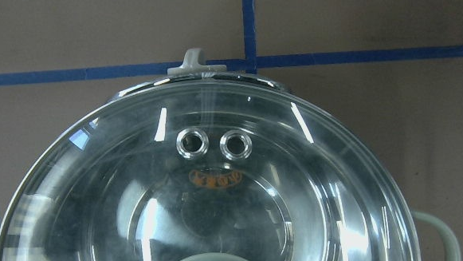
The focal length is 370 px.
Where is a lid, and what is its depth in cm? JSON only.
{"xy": [300, 213], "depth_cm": 23.8}
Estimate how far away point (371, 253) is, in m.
0.223
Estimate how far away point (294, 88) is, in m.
0.324
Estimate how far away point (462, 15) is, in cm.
32.0
